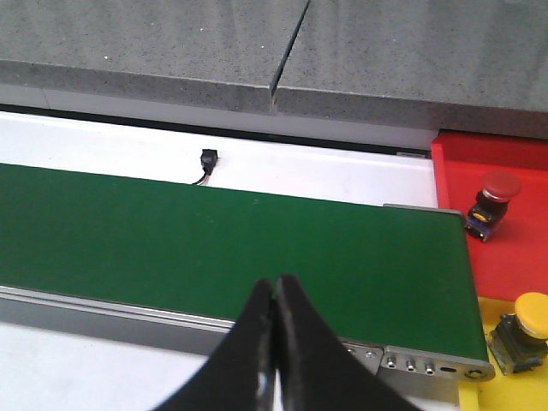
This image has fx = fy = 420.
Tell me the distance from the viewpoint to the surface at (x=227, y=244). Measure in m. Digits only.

0.385

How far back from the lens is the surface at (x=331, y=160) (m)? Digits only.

0.574

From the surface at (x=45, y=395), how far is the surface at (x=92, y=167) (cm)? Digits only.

29.8

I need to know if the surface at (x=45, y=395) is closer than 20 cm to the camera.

no

